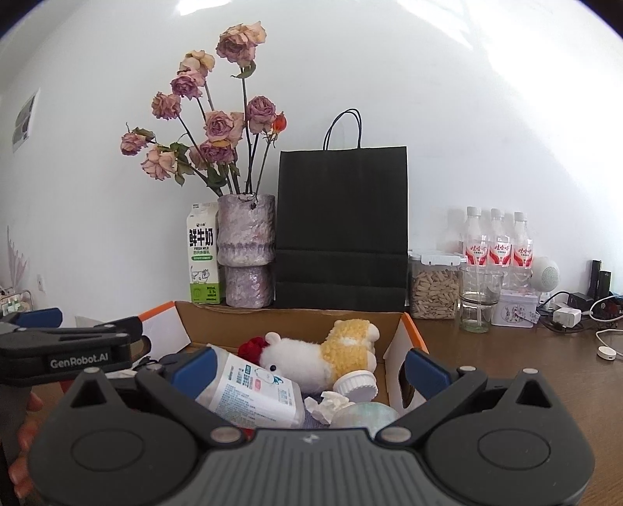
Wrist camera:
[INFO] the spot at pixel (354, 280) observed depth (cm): 55
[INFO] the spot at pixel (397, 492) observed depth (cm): 4
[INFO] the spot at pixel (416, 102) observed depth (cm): 55
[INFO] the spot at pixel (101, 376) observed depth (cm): 7
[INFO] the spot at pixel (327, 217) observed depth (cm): 55
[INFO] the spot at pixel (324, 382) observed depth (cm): 27
